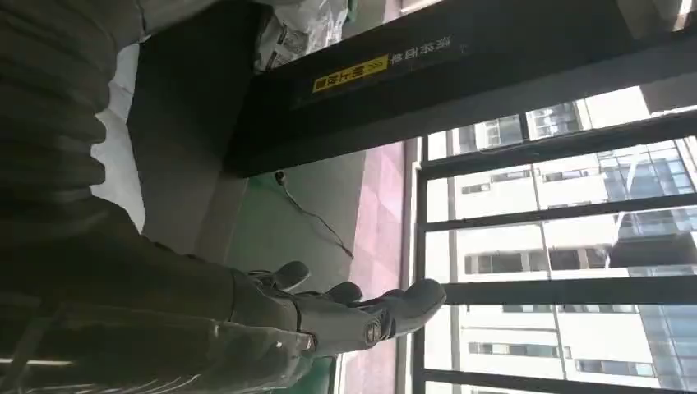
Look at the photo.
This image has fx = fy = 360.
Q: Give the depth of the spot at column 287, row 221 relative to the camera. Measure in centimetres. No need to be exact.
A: 53 cm.
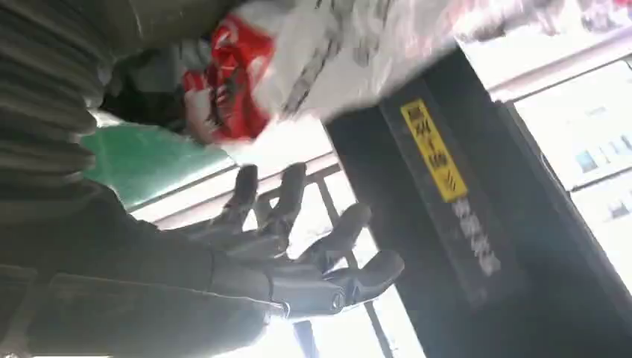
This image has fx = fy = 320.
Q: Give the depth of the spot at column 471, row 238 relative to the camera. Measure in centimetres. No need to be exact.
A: 24 cm.
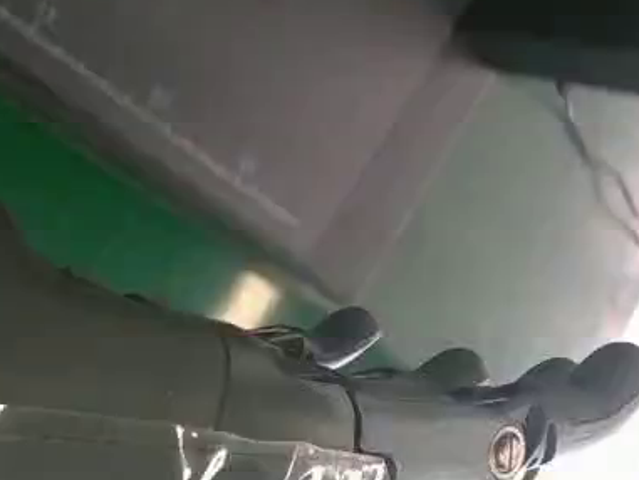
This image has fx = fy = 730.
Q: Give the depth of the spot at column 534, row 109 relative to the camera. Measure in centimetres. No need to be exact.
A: 43 cm.
